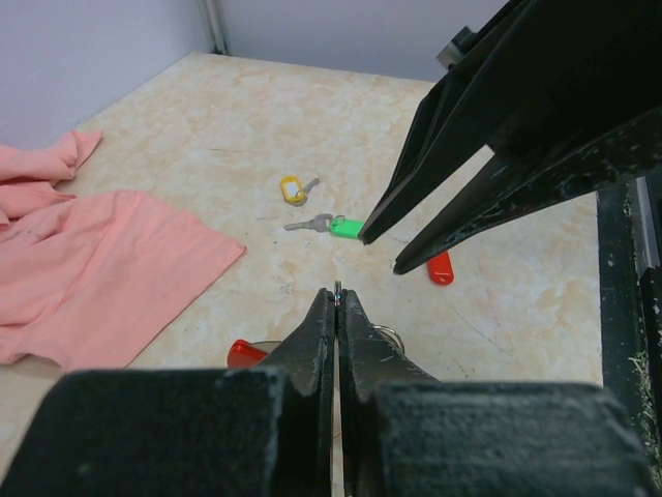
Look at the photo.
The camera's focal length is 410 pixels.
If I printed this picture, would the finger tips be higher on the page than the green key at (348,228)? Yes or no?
no
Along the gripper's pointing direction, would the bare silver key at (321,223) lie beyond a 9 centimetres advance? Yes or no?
yes
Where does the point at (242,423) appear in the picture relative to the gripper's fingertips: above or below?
below
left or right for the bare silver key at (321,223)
left
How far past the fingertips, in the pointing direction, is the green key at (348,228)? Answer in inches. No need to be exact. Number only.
8
